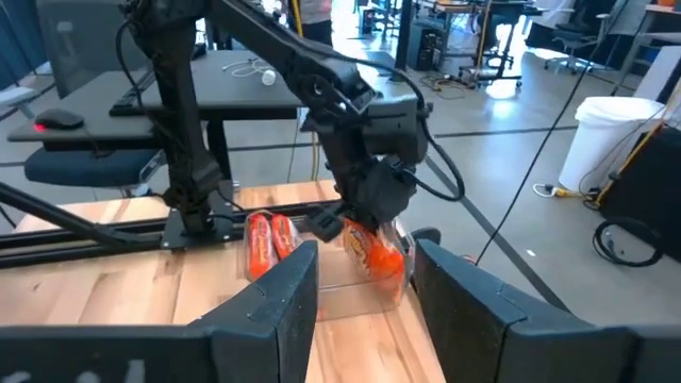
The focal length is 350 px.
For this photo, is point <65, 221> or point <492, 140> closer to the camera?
point <65, 221>
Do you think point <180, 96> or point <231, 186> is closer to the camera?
point <180, 96>
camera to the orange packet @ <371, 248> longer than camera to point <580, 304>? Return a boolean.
false
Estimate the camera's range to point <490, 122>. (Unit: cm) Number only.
354.6
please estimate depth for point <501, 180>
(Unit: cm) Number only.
259.5
